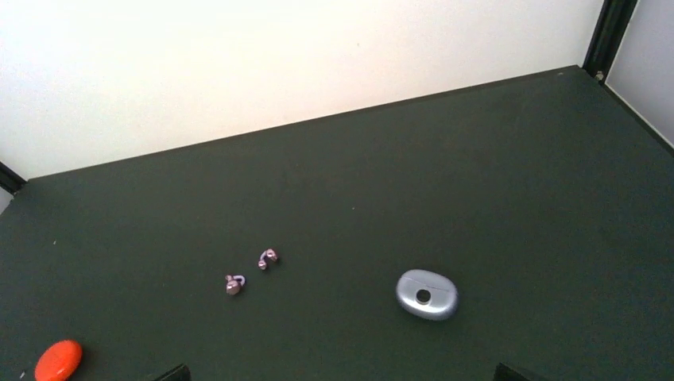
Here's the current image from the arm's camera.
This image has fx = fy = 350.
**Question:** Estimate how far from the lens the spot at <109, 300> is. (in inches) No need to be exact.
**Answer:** ~19 inches

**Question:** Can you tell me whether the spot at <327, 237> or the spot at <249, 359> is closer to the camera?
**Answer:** the spot at <249, 359>

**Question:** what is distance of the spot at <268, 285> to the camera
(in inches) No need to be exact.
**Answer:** ~17 inches

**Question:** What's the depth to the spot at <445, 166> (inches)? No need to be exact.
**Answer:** ~19 inches

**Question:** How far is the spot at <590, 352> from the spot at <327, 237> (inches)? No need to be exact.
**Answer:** ~12 inches

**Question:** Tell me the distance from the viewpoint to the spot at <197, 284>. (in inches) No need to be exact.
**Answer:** ~18 inches

